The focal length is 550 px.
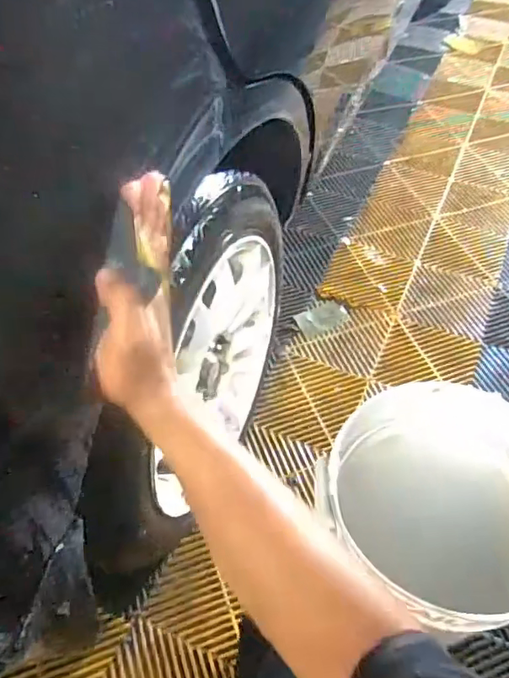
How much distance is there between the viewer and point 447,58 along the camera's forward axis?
6.149 feet

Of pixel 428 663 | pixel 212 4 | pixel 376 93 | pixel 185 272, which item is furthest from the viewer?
pixel 376 93

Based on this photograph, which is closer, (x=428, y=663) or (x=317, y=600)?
(x=428, y=663)

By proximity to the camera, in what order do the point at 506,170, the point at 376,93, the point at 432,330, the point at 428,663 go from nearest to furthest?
the point at 428,663 → the point at 432,330 → the point at 506,170 → the point at 376,93

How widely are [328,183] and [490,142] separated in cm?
48.0

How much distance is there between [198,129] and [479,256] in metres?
0.96

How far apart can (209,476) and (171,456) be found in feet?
0.10

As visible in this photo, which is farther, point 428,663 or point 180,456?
point 180,456

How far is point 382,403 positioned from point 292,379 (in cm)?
34.4

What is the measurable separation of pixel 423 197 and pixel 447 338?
0.46 m

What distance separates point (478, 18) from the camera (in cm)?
185.6

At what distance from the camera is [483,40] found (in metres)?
1.86

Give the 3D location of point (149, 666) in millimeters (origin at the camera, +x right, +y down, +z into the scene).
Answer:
(-148, 464, 764)

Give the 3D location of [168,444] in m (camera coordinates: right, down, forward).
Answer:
(-0.060, 0.073, 0.378)

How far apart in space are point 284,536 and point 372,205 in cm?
115.8

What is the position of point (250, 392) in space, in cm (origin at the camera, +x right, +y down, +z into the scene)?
(-0.6, 9.0, 90.9)

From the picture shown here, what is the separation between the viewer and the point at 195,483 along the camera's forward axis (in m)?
0.38

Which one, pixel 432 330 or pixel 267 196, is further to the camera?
pixel 432 330

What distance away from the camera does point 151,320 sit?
375 mm

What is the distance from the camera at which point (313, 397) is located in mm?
1048

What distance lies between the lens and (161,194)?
1.396 ft

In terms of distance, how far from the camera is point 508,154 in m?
1.46

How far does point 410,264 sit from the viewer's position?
1.25 meters
